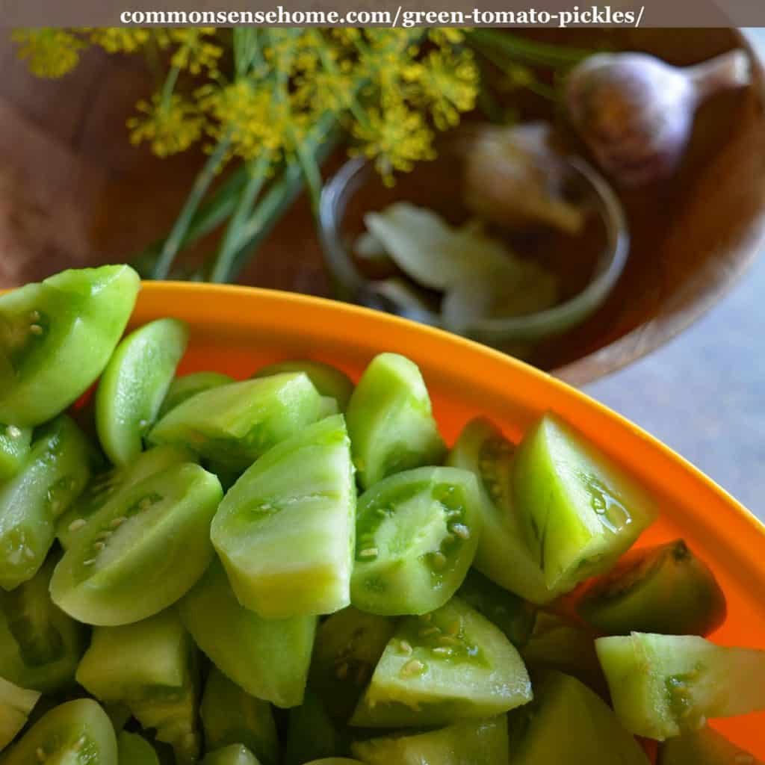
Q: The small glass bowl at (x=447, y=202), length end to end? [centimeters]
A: I'd guess 10.4cm.
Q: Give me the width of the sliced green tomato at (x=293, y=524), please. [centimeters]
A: I'd put it at 2.9cm.
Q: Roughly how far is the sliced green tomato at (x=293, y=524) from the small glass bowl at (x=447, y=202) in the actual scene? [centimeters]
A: It's about 22.2cm.
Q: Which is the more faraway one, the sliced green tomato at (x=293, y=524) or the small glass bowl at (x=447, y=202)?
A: The small glass bowl is the more distant one.
